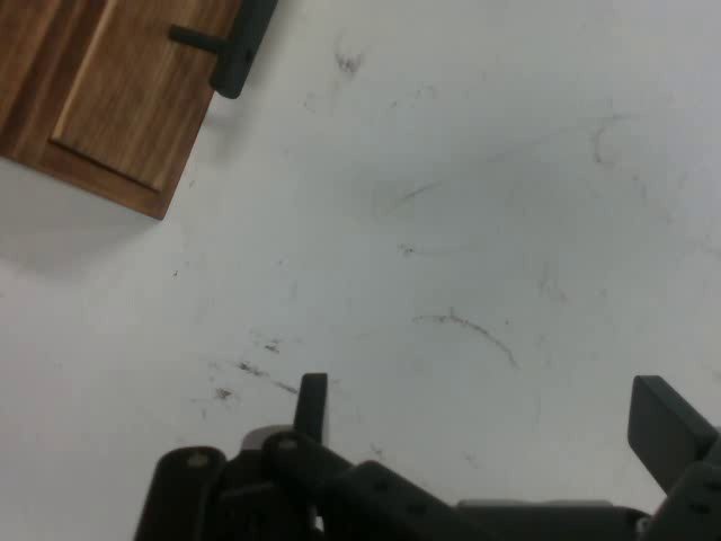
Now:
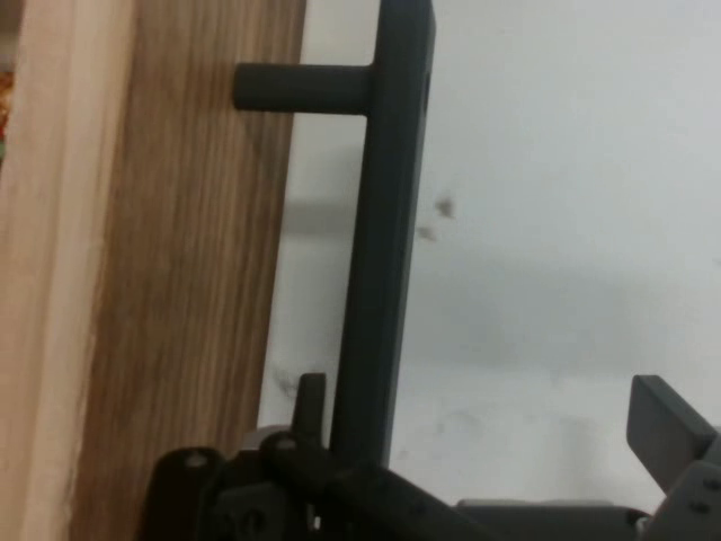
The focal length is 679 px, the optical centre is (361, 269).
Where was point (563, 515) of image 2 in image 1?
on the gripper
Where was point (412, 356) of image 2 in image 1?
[413, 53]
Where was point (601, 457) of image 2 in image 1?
[497, 115]
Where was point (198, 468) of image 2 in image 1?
on the gripper
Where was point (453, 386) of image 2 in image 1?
[431, 71]
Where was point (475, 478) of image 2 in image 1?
[430, 119]
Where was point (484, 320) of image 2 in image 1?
[457, 39]
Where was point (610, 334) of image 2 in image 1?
[521, 53]
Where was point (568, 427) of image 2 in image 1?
[485, 98]
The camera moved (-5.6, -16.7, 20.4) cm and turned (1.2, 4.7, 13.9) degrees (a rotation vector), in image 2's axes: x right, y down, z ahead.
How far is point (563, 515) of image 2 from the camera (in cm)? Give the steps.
Same point in image 1: it moves with the camera, so can't triangulate
Depth ≈ 10.9 cm
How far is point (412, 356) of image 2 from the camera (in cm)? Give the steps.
Same point in image 1: (413, 53)
Lens distortion: small
With the camera's turn undone = (413, 53) rotated by (-1.2, -4.7, -13.9) degrees = (306, 69)
Shift in y = 69 − 356 = -287 px
Pixels from centre = 69 − 269 = -200 px
Depth = (focal length × move down − pixels from centre × move ahead) / shift = (679 × (-16.7) − (-200) × 20.4) / (-287) = (-11339.3 − (-4080)) / (-287) = -7259.3 / (-287) = 25.3 cm
